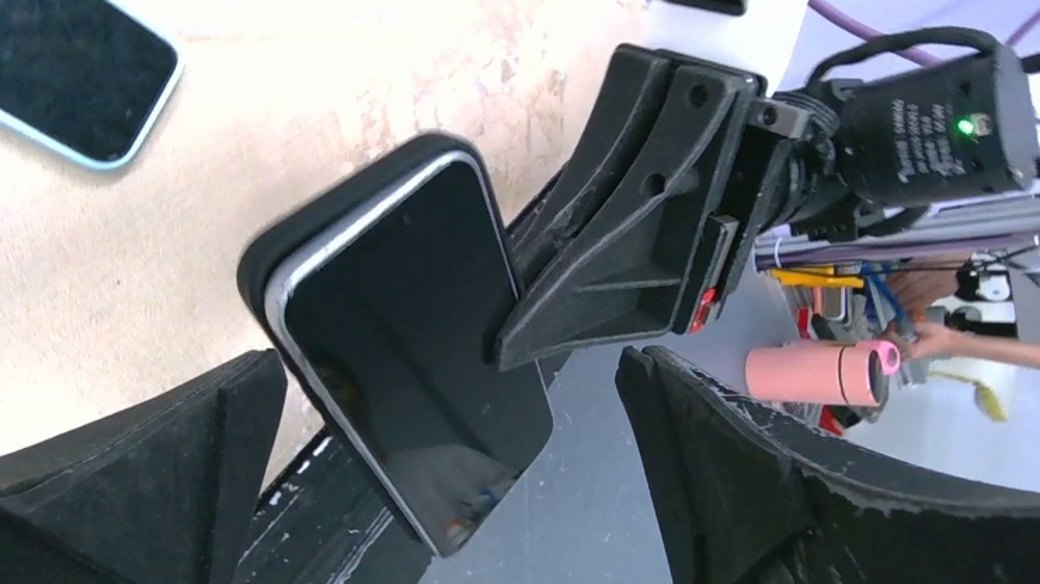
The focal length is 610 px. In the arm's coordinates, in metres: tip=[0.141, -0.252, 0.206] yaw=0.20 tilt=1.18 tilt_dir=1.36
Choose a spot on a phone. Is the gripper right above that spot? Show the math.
Phone: at (6, 34)
Going straight down, the gripper lands at: (387, 359)
Error right in the image ≈ -0.084 m
Error up in the image ≈ 0.132 m
Image right, in the arm's axes = (cos(yaw), sin(yaw)) = (cos(0.20), sin(0.20)) = (0.980, 0.199)
Image up, in the arm's axes = (-sin(yaw), cos(yaw)) = (-0.199, 0.980)
Move = error right · image right + error up · image up = -0.084 · (0.980, 0.199) + 0.132 · (-0.199, 0.980) = (-0.109, 0.113) m
Target = tip + move = (0.141, -0.252) + (-0.109, 0.113) = (0.032, -0.139) m
Distance to move = √((-0.109)² + 0.113²) = 0.157 m
Lined up (within 0.02 m)? 0.157 ≥ 0.02, so no
